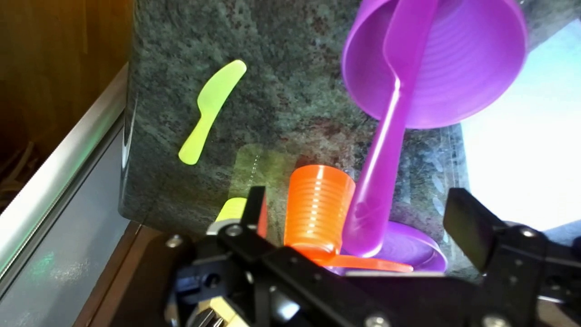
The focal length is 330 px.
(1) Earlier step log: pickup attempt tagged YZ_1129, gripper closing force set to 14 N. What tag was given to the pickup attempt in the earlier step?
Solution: The pickup attempt was tagged YZ_1129.
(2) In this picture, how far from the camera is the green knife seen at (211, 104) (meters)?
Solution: 0.317 m.
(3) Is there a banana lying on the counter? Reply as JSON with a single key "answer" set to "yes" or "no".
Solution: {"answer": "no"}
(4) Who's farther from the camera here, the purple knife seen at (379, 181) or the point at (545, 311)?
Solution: The point at (545, 311).
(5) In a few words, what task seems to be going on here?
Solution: Sorting or tidying plastic tableware
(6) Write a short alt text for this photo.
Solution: Gripper over colorful plastic tableware
